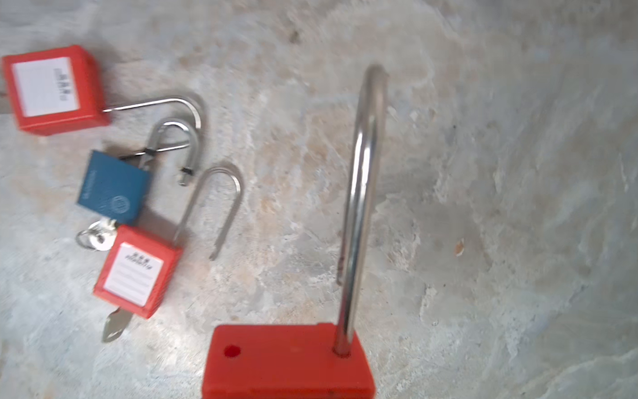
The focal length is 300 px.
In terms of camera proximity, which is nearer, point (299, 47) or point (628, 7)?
point (299, 47)

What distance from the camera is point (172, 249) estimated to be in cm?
17.7

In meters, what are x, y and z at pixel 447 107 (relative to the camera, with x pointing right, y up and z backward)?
(0.085, 0.056, -0.232)

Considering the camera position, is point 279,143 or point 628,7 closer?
point 279,143

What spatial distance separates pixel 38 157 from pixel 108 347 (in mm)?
129

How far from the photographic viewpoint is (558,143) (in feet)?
0.813

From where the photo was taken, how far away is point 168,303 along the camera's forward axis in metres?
0.195

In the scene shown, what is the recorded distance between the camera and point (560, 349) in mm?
253

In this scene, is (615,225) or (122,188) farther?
(615,225)

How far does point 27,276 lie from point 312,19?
0.815 ft

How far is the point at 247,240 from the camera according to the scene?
20.5 cm

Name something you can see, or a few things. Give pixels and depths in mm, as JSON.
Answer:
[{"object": "padlock", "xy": [288, 371], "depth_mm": 64}]

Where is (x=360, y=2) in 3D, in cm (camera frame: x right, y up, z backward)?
(2.4, 11.6, -21.9)

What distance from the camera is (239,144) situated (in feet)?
0.669

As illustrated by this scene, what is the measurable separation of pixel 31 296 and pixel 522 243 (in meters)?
0.351

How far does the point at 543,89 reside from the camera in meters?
0.245

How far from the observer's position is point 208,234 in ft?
0.656

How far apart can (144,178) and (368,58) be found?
163mm
